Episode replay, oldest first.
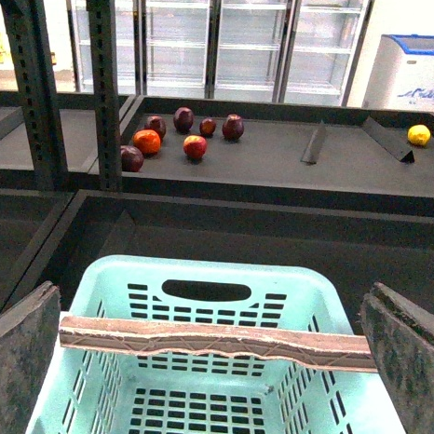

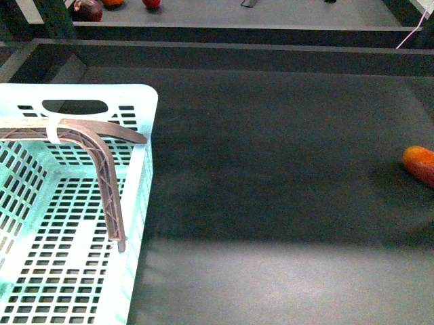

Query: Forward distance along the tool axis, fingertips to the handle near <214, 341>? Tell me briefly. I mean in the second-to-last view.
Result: The handle near <214, 341>: 72 mm.
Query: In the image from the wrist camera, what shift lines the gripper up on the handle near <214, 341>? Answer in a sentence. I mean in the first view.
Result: The offset is 12 mm to the right and 106 mm down.
